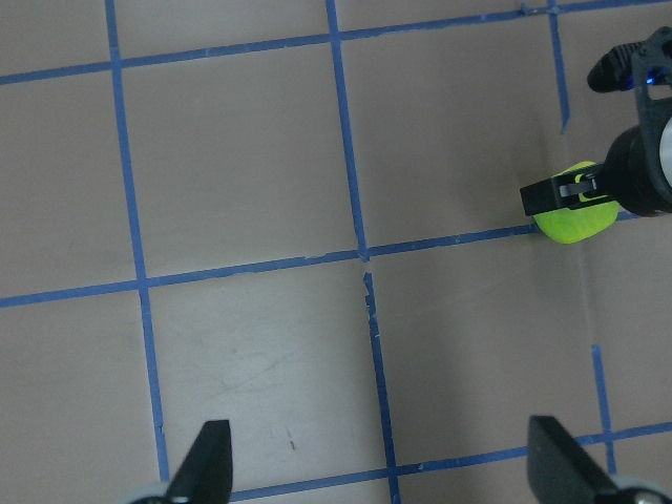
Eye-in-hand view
Taking 70 centimetres as the threshold, is the surface at (265, 70) beyond it from the camera? Reply YES or NO. NO
Taking 80 centimetres as the threshold, is the surface at (395, 18) beyond it from the camera? Reply YES or NO. NO
Taking 25 centimetres as the threshold, is the surface at (13, 240) beyond it from the camera? Reply YES or NO. YES
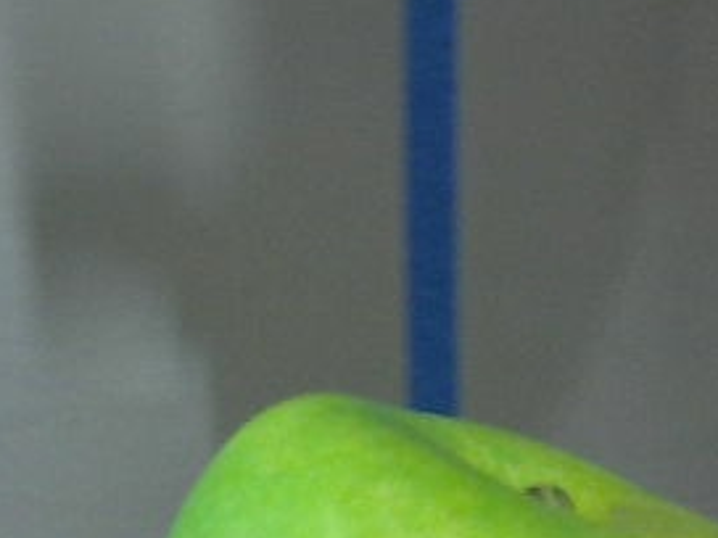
Taking 30 centimetres as the threshold, is the surface at (349, 27) beyond it from the camera? Reply YES or NO. NO
Taking 10 centimetres as the threshold, is the surface at (333, 225) beyond it from the camera? Reply YES or NO. YES
Taking 10 centimetres as the threshold, is the surface at (315, 286) beyond it from the camera? Reply YES or NO. YES
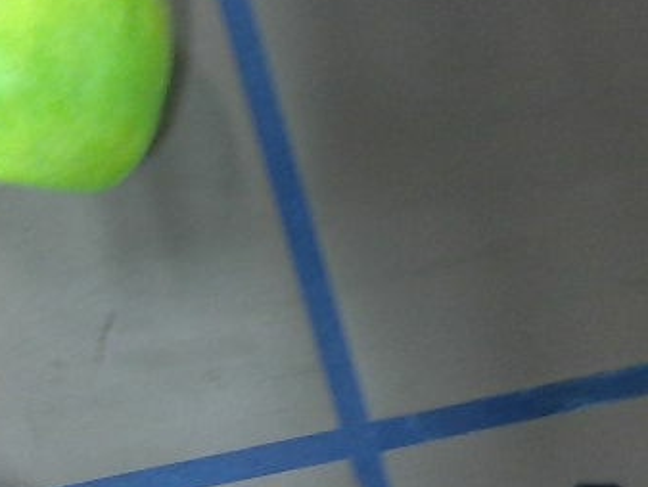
Taking 40 centimetres as the threshold, is the surface at (133, 372) beyond it from the camera? Reply YES or NO. NO
Taking 10 centimetres as the threshold, is the surface at (211, 123) beyond it from the camera? Reply YES or NO. YES
Taking 58 centimetres as the threshold, is the surface at (332, 60) beyond it from the camera? Reply YES or NO. NO
